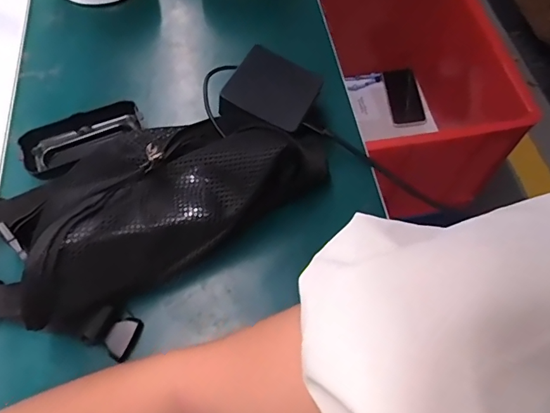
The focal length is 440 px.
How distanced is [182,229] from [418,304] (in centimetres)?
21.3

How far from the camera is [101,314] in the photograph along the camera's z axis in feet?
1.100

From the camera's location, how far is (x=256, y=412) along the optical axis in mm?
241

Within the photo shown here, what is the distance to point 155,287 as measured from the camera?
37.1 cm

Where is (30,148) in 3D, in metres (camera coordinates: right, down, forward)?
(-0.226, -0.054, 0.415)

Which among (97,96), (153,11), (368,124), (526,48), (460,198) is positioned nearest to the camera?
(97,96)

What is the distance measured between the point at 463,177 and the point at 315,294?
734 mm

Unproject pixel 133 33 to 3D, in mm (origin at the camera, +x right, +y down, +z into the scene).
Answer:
(-181, -222, 566)

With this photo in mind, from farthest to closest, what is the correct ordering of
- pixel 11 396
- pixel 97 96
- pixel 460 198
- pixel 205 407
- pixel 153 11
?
pixel 460 198 > pixel 153 11 > pixel 97 96 > pixel 11 396 > pixel 205 407

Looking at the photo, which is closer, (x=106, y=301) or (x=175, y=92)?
(x=106, y=301)

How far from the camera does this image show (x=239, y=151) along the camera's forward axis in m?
0.348

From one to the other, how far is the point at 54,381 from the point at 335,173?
0.932 feet

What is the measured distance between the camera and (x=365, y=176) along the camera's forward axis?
1.362 ft

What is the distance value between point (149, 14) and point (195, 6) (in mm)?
64

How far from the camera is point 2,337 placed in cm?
36.5

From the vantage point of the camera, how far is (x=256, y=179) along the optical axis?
34.7 cm

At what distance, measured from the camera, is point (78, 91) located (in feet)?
1.677

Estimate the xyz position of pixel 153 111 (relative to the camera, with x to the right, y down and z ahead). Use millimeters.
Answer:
(-147, -115, 539)

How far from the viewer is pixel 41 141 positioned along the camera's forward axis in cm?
42.7

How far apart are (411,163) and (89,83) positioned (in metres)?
0.591

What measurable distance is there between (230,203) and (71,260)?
12.5 centimetres

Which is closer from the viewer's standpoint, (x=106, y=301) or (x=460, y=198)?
(x=106, y=301)

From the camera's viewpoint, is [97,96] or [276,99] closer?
[276,99]
